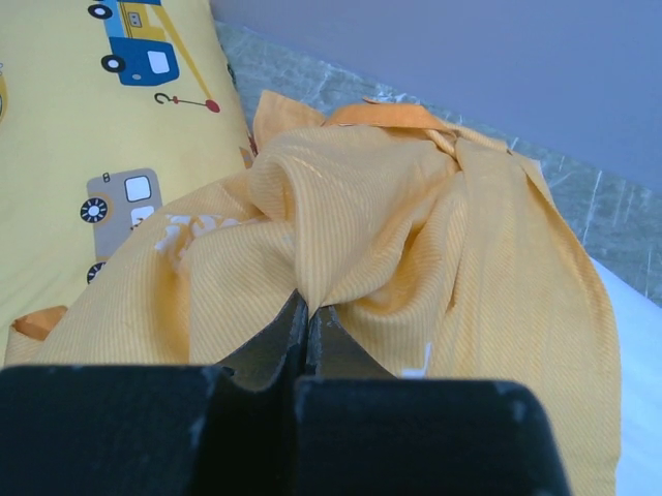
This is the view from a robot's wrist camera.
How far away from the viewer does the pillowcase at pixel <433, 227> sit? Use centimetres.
20.6 cm
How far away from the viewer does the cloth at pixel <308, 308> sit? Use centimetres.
12.3 cm
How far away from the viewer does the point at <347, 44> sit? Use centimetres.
49.3 cm
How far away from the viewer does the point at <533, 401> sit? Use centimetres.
3.3 cm
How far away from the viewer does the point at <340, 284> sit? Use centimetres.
14.5 cm
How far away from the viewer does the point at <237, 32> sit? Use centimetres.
49.3 cm
